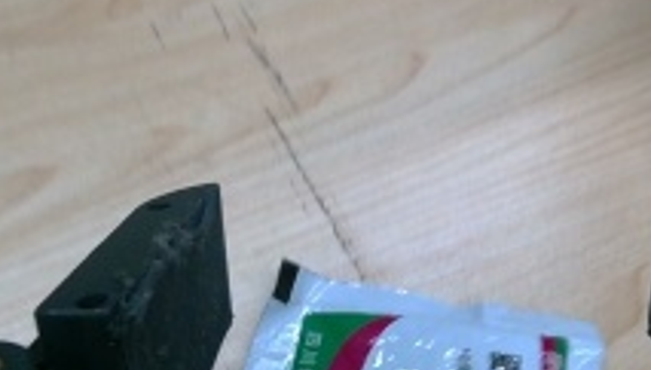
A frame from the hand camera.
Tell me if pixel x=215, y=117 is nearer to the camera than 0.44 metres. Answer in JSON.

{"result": true}

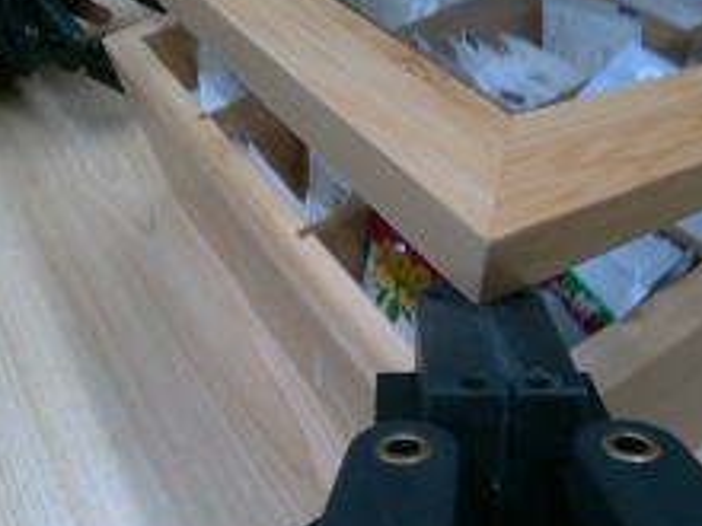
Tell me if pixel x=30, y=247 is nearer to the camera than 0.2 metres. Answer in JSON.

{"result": false}

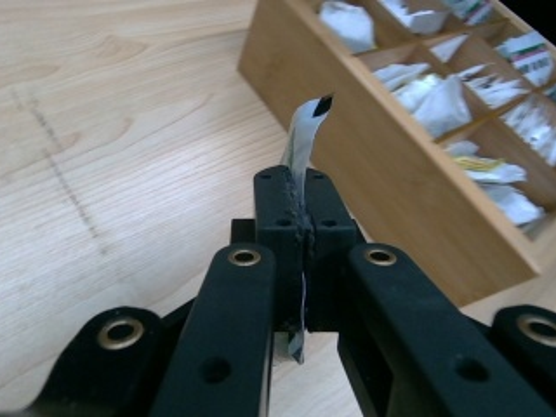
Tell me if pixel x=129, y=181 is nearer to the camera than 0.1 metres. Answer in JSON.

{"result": false}

